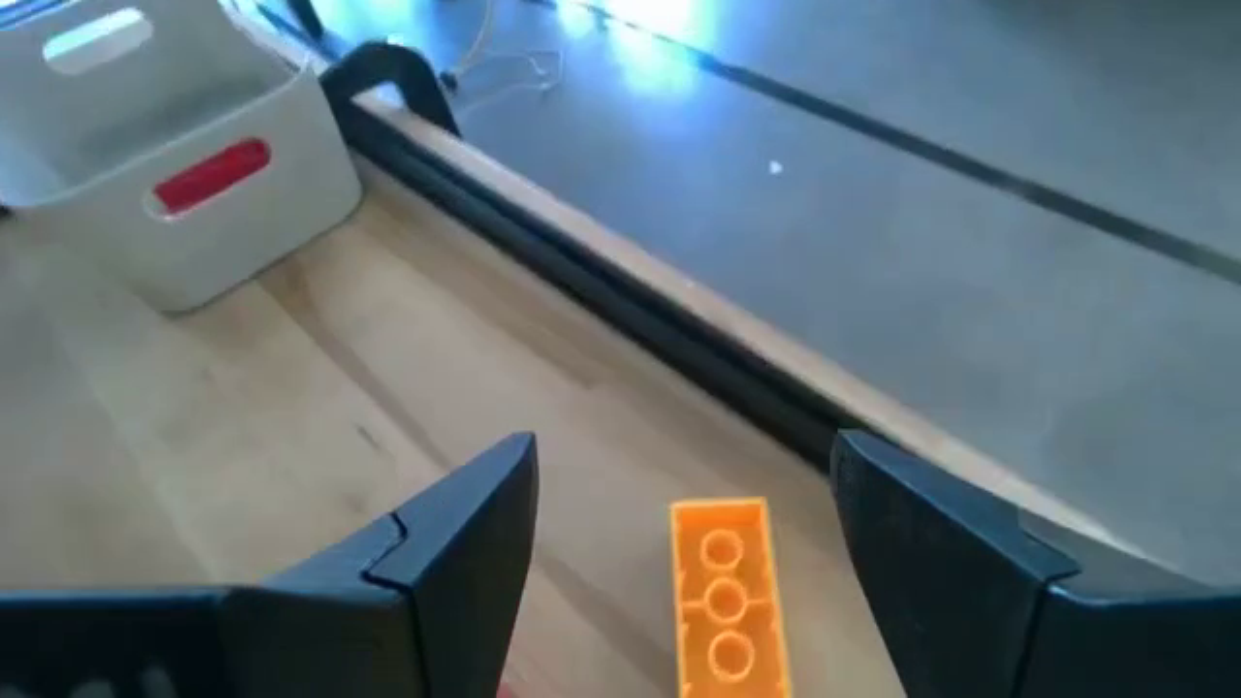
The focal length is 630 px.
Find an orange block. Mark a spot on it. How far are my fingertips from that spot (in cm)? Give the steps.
Where the fingertips would meet: at (693, 460), depth ≈ 10.9 cm
Orange block: at (722, 594), depth ≈ 19.8 cm
Ahead = object depth - fingertip depth = 19.8 - 10.9 = 8.9 cm
Right of the fingertips ≈ 1.8 cm
Down from the fingertips ≈ 5.8 cm
Total distance = √(ahead² + right² + down²) = √(8.9² + 1.8² + 5.8²) = 10.8 cm
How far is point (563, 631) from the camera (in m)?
0.22
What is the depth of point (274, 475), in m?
0.26
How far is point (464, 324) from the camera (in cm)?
29.7
